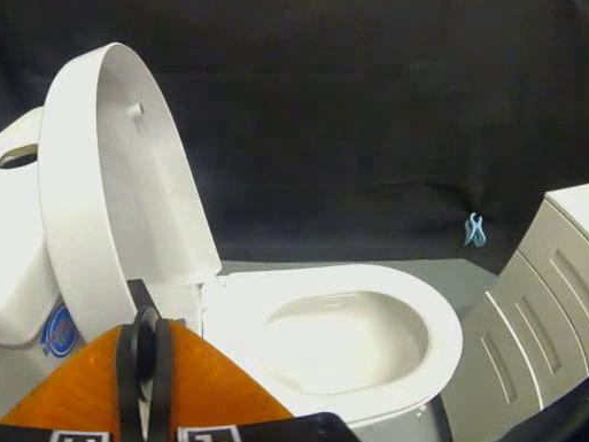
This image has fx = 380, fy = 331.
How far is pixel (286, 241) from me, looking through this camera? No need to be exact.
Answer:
133 cm
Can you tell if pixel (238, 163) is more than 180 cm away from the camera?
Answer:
no
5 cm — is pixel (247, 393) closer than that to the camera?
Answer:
no
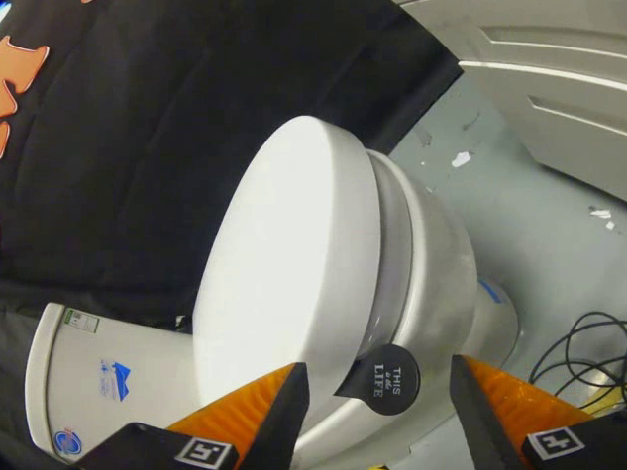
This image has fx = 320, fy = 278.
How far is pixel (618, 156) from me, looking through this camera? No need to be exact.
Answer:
25 cm
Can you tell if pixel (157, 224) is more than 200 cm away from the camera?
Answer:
no
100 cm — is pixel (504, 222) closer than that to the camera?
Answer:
yes
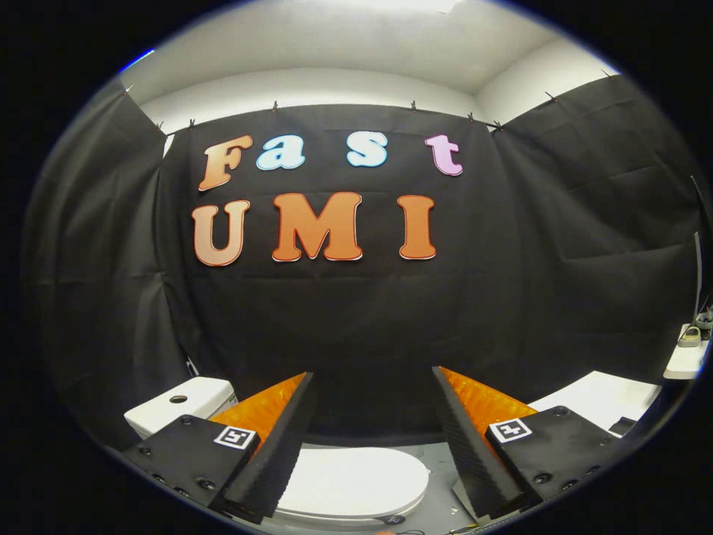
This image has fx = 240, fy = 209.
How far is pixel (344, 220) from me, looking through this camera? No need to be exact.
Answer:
104 cm
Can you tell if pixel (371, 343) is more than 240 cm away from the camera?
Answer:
no
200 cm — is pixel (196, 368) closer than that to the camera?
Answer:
yes
